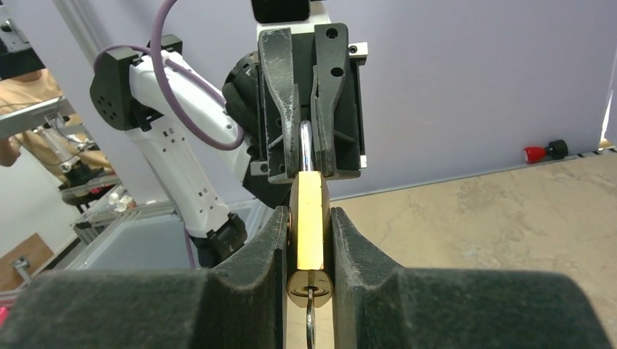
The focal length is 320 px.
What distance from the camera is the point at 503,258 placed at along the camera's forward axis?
49.3 centimetres

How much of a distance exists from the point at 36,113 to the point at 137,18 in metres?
0.68

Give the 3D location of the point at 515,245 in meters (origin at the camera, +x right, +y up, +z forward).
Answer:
(0.327, -0.107, 0.509)

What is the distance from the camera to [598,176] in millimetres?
589

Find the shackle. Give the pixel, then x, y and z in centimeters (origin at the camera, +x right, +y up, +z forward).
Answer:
(305,145), at (-0.4, 1.4, 13.3)

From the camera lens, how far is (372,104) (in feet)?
2.31

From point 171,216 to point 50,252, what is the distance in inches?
95.99

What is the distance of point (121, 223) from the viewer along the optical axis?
971mm

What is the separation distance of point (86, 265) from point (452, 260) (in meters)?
0.88

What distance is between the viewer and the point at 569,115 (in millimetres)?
675

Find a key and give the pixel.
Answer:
(310,323)

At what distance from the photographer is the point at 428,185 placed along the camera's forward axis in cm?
71.5

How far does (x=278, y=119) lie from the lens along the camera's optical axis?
0.20 meters

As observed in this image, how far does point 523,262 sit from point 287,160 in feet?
1.62

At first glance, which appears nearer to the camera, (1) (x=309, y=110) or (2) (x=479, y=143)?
(1) (x=309, y=110)

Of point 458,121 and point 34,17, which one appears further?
point 34,17

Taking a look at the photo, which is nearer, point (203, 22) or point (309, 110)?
point (309, 110)

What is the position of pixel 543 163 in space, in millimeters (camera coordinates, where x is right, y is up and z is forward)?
(488, 33, 665)

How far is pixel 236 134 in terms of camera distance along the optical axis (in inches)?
13.20
